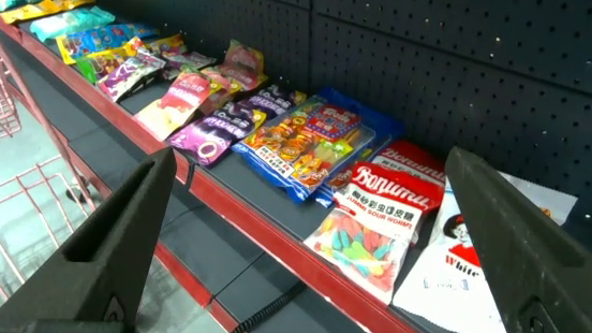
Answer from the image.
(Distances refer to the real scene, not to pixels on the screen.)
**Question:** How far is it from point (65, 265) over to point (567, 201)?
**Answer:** Just about 52.3 centimeters.

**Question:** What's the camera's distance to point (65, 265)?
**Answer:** That's 7.6 centimeters.

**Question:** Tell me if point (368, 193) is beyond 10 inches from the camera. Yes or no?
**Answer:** Yes

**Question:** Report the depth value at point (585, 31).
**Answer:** I'd estimate 40.5 centimeters.

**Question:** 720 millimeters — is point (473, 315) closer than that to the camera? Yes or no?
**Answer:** Yes

